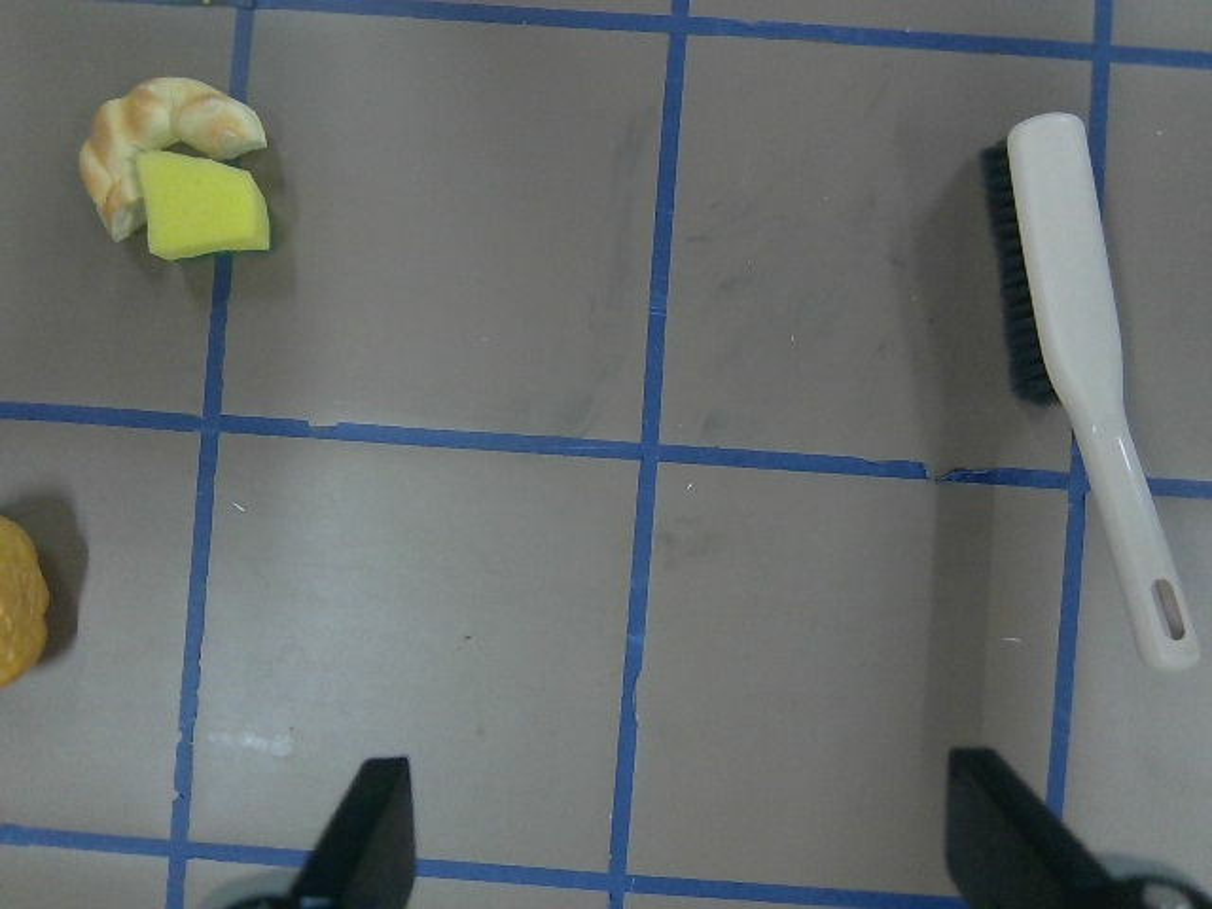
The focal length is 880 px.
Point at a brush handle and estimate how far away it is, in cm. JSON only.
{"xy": [1156, 597], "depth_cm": 42.1}
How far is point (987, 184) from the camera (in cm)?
48.3
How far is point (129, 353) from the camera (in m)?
0.487
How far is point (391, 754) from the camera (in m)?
0.486
